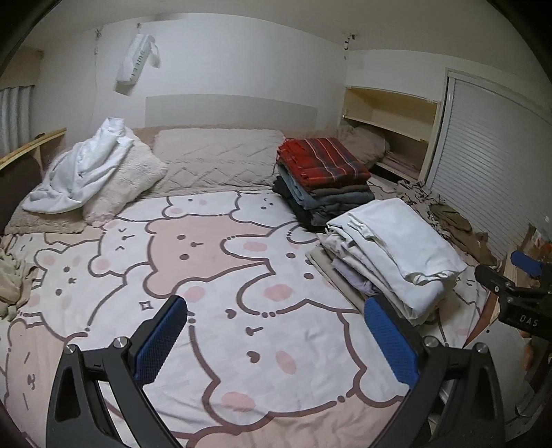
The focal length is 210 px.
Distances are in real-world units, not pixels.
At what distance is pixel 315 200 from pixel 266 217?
17.6cm

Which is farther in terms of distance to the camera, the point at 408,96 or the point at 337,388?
the point at 408,96

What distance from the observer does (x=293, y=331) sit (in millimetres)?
359

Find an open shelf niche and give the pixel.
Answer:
(390, 128)

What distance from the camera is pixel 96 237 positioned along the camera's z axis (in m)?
0.482

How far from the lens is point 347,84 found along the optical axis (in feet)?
4.091

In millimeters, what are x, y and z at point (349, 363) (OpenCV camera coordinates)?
(129, 218, 304)

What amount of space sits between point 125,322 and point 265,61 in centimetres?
143.4

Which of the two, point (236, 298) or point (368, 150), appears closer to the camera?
point (236, 298)

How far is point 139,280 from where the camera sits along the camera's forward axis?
40.1 centimetres

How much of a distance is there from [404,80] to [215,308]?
148.6 centimetres

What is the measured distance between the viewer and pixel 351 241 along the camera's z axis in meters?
0.406

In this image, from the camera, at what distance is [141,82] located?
2.511ft

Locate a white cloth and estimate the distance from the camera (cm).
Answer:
(397, 248), 35.8 cm

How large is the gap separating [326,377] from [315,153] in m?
0.628

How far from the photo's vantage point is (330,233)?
19.06 inches

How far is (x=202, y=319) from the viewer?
0.354 m

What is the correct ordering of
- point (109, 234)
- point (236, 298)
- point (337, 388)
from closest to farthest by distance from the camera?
1. point (337, 388)
2. point (236, 298)
3. point (109, 234)

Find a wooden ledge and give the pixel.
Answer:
(31, 145)

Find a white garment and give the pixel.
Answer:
[83,169]

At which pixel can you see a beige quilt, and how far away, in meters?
[214,162], 0.816 meters

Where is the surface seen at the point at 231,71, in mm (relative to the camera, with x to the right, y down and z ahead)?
(-251, -965, 952)
